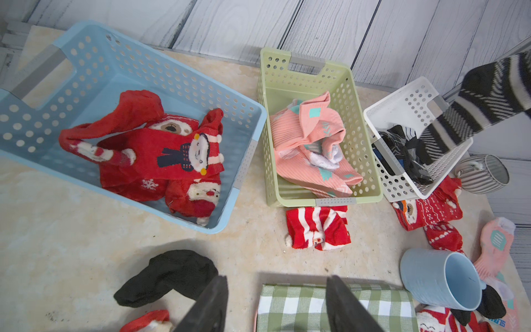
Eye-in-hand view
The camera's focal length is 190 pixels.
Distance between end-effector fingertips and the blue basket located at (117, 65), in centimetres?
Approximately 42.5 cm.
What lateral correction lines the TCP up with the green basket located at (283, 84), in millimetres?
Approximately 26 mm right.
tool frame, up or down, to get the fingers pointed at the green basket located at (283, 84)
It's up.
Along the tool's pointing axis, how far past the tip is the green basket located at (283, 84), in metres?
About 0.410 m.
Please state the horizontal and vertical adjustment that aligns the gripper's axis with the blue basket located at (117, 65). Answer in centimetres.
It's 27.1 cm left and 10.3 cm up in the gripper's frame.
